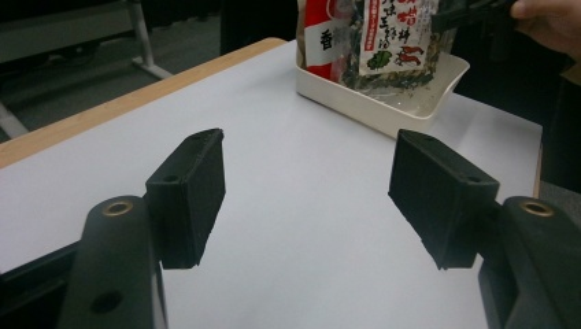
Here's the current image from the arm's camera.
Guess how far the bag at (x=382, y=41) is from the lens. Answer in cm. 40.9 centimetres
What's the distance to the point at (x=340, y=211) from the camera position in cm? 32.6 centimetres
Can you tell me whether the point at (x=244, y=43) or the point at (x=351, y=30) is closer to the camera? the point at (x=351, y=30)
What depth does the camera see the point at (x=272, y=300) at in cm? 25.0 centimetres
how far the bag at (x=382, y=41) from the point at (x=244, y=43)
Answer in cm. 136.1 centimetres
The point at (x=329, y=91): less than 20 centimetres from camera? no
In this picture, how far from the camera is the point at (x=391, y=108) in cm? 40.3 centimetres
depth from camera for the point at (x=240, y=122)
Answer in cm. 42.7 centimetres
